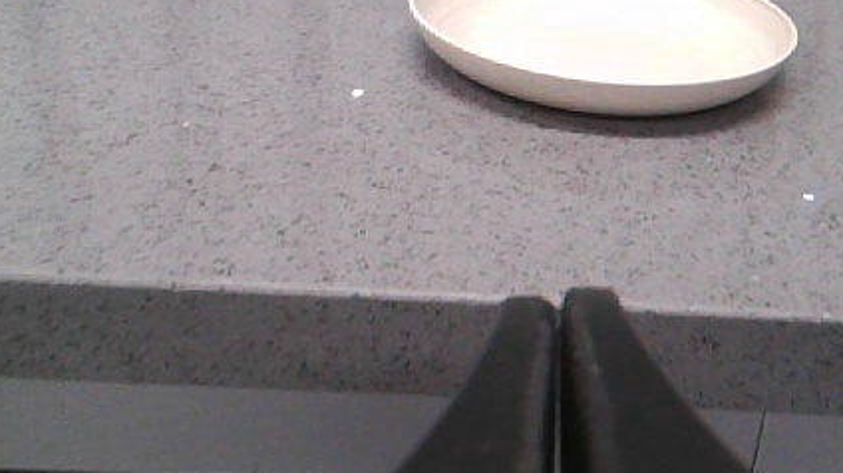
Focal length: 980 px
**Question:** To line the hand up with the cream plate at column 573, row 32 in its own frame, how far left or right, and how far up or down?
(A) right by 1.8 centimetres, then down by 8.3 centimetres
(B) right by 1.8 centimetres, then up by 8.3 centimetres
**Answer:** (A) right by 1.8 centimetres, then down by 8.3 centimetres

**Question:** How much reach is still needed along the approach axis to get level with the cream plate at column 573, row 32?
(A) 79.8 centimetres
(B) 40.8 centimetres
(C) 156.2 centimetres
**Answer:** (B) 40.8 centimetres

